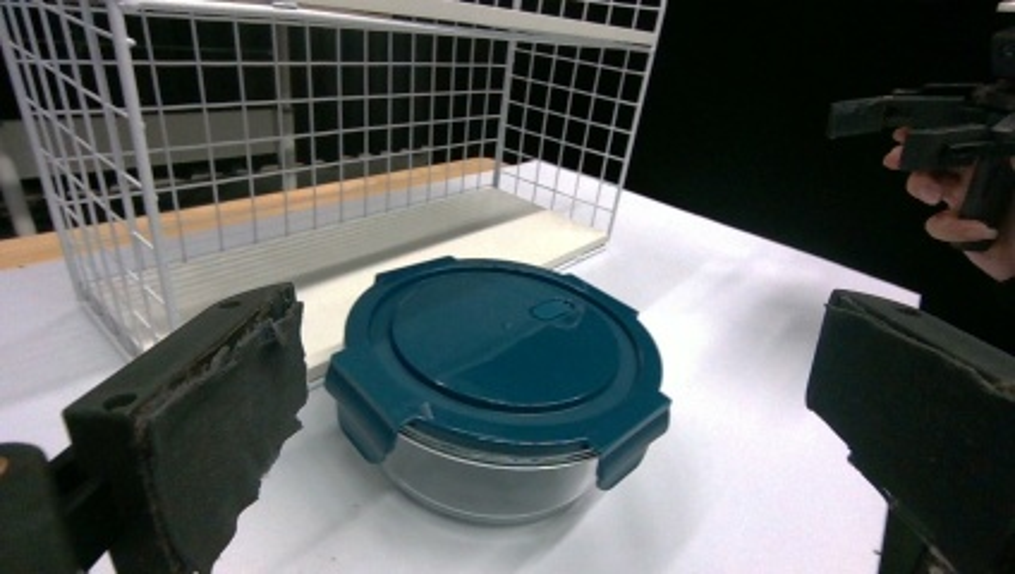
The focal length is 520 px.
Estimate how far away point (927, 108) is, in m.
0.36
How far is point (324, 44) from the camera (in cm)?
48.9
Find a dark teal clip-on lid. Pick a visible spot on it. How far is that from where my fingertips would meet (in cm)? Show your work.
Where the fingertips would meet: at (551, 321), depth: about 11.4 cm
Dark teal clip-on lid: at (499, 379), depth: about 21.5 cm
Ahead = object depth - fingertip depth = 21.5 - 11.4 = 10.1 cm
Right of the fingertips: about -1.3 cm
Down from the fingertips: about 3.0 cm
Straight-line distance = sqrt(ahead^2 + right^2 + down^2) = sqrt(10.1^2 + (-1.3)^2 + 3.0^2) = 10.6 cm
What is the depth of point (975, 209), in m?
0.36
